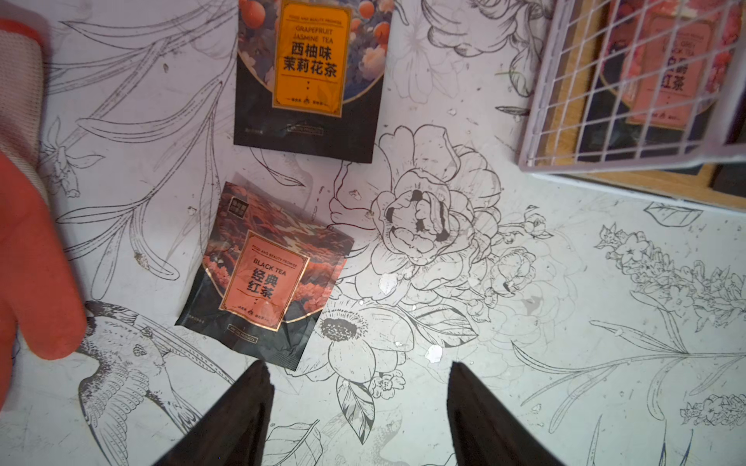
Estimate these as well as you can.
1. As pictured, are the gripper fingers to the right or the left of the orange-label tea bag near x=308, y=76?
right
2. On the screen, to get to the reddish-label tea bag near x=267, y=274, which vertical direction does the orange-label tea bag near x=308, y=76 need to take?
down
3. Will moving the gripper forward by 3 inches overshoot the reddish-label tea bag near x=267, y=274 at the fingertips?
Yep
4. In this frame, does nudging the reddish-label tea bag near x=267, y=274 right put more distance between it and the gripper?
Nope
